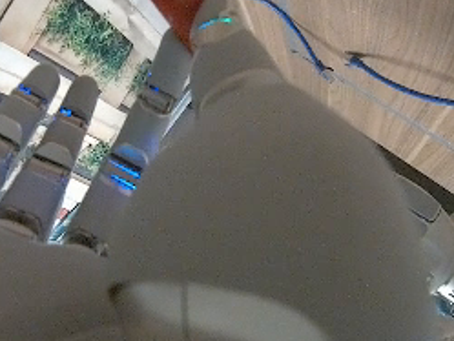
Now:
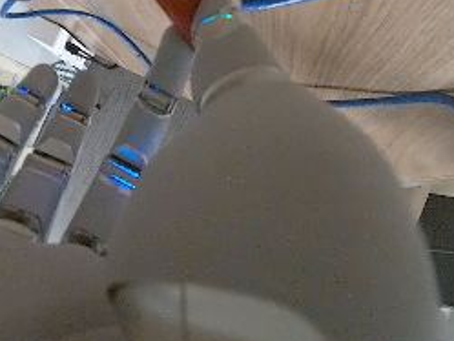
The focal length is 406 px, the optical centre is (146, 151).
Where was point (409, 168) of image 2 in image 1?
out of view
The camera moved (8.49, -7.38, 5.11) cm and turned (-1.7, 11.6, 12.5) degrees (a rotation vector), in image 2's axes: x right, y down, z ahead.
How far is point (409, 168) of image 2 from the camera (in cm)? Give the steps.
In image 1: out of view, so can't triangulate
Estimated depth ~ 52.9 cm
